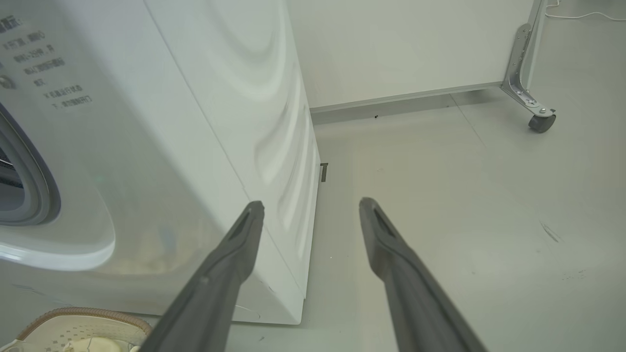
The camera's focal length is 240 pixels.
Input: Is it the case that the caster at [541, 122] is closer to the camera than the white washing machine at [171, 146]? Return JSON.
Output: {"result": false}
Input: What depth does the camera see the spot at pixel [115, 225] at? I need it in centimetres. No need to be exact. Return JSON.
Output: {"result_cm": 21}
Input: In this picture, how far from the camera is the spot at pixel [223, 299]? I need it in centimetres. No need to be exact. Return JSON.
Output: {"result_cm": 7}
Input: In this picture, how far from the camera is the spot at pixel [472, 108]? I need it in centimetres. No need to be exact. Return JSON.
Output: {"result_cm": 76}
Input: How far from the camera would you say the spot at pixel [288, 27] is? I need it in centimetres. No need to be exact. Return JSON.
Output: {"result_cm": 46}
Input: From where this photo was taken, how far away is the spot at pixel [377, 263]? I need it in centimetres. No need to be exact. Return JSON.
Output: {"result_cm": 9}
Input: From the camera's point of view, how much farther is the spot at pixel [360, 329] than the spot at pixel [112, 112]? I need it in centimetres. No need to be exact. Return JSON.
Output: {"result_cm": 26}
